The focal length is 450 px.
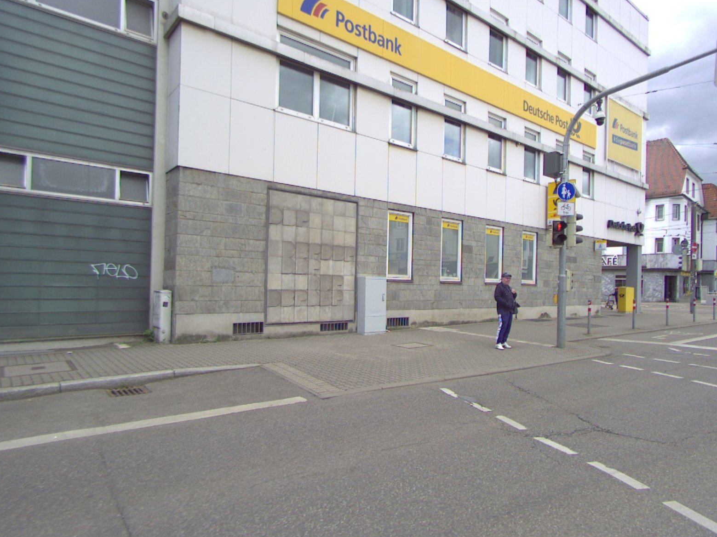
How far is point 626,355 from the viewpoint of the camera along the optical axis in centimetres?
920

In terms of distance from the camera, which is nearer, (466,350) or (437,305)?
(466,350)

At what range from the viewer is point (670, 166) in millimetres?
44871

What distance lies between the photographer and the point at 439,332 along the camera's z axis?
11665 millimetres

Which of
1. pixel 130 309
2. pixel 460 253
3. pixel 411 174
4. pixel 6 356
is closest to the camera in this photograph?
pixel 6 356

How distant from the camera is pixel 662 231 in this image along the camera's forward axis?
140 ft

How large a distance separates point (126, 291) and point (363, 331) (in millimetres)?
5577

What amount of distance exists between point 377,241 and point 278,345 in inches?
187

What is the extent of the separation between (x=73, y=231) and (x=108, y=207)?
81cm

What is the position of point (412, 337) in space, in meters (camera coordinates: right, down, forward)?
(1.27, 1.58, 10.79)

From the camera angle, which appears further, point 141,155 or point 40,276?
point 141,155

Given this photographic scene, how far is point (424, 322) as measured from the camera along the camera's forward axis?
13751 mm

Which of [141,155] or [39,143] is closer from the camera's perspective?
[39,143]

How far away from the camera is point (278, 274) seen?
1054 cm

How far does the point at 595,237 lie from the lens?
816 inches

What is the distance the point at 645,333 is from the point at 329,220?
9.61 metres

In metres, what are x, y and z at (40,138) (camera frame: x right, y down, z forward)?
(-6.06, -2.38, 8.38)

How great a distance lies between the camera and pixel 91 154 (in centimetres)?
889

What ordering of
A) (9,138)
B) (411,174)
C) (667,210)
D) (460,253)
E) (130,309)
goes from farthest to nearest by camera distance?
(667,210) → (460,253) → (411,174) → (130,309) → (9,138)

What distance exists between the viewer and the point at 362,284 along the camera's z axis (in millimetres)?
11833

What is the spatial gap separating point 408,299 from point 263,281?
477 centimetres

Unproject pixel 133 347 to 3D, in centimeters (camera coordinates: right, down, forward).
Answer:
(-409, 138, 804)

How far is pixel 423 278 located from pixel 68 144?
9.61 meters
